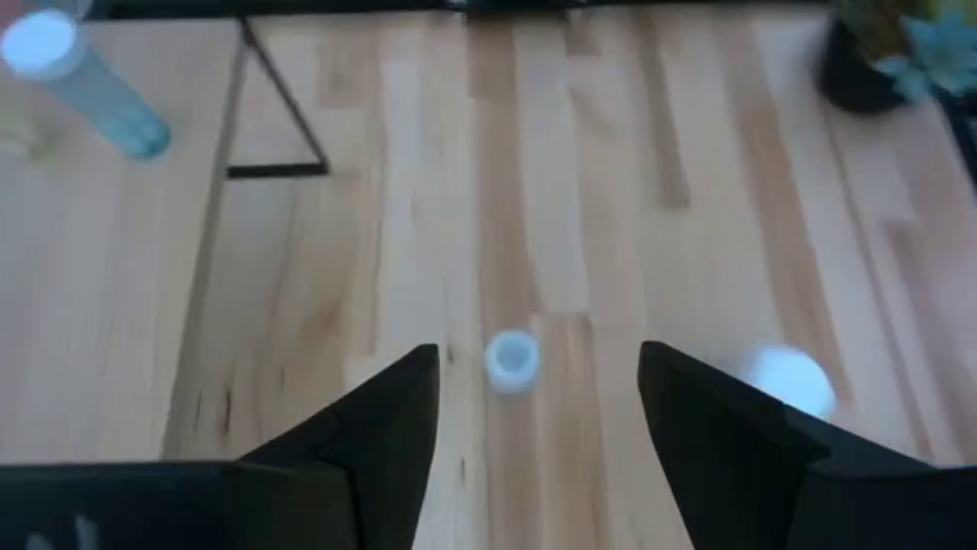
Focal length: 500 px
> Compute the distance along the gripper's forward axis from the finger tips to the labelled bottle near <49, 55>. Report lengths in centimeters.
approx. 10.2 centimeters
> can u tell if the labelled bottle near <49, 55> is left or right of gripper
left
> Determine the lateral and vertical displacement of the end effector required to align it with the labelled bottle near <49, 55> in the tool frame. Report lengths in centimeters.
left by 17.5 centimeters; up by 7.2 centimeters
